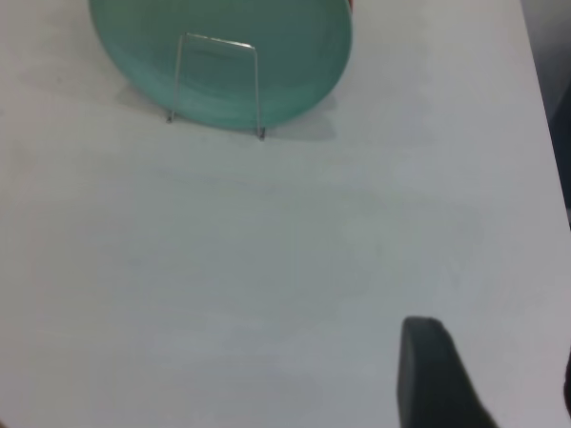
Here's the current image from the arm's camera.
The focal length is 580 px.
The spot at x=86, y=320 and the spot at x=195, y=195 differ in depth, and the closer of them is the spot at x=86, y=320.
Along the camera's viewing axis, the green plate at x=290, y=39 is 505 millimeters out.
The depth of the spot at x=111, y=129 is 509 millimeters.
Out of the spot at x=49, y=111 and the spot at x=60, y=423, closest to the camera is the spot at x=60, y=423.
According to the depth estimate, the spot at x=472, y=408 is 91 millimeters from the camera.
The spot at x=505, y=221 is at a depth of 517 millimeters.
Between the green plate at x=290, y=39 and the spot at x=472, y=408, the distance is 453 millimeters.
